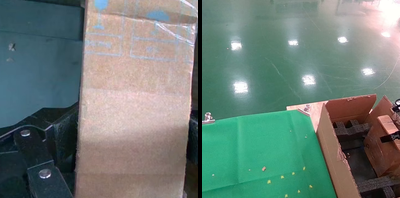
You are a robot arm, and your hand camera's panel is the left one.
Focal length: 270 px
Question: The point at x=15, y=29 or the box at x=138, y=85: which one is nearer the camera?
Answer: the box at x=138, y=85

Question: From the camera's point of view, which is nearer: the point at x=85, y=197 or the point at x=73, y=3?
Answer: the point at x=85, y=197

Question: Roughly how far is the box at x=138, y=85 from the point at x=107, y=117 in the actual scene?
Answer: approximately 20 millimeters

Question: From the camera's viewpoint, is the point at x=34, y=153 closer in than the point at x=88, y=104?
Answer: yes

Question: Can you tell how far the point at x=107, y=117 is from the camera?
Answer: approximately 121 millimeters

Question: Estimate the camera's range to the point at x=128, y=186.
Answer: approximately 125 millimeters

